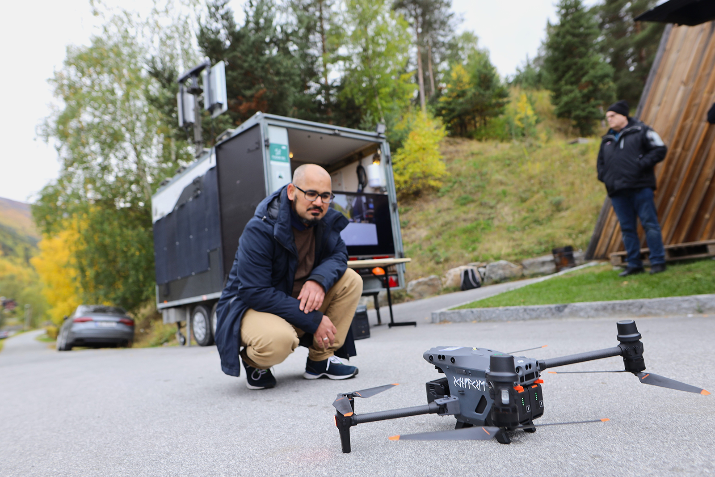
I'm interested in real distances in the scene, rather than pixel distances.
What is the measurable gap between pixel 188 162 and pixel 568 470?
68.1 ft

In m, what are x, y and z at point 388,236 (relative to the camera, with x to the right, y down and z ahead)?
(0.50, -0.04, 7.84)

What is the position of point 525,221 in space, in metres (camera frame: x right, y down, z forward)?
(5.43, -0.56, 15.42)

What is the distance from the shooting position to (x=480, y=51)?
3656cm

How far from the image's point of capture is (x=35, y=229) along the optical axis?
71.7ft

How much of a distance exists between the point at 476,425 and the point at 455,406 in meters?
0.09

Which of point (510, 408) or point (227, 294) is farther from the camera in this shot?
point (227, 294)

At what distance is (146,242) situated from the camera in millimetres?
19141

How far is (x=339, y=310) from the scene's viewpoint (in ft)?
10.6

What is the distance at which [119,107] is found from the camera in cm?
1919

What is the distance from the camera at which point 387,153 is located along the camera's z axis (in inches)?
313

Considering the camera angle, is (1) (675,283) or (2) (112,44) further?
(2) (112,44)

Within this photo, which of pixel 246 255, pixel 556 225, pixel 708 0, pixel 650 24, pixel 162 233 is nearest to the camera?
pixel 246 255

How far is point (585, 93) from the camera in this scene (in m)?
25.5

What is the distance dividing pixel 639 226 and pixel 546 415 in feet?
19.3

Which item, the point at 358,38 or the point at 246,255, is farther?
the point at 358,38

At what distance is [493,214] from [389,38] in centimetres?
1311

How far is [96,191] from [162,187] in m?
11.1

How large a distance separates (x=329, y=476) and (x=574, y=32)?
1167 inches

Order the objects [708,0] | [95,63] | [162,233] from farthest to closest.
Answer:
[95,63] > [162,233] > [708,0]

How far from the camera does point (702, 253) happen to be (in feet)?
20.3

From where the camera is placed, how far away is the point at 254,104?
690 inches

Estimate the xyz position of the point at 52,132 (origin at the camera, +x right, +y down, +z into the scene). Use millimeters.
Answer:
(-13206, -4573, 20719)
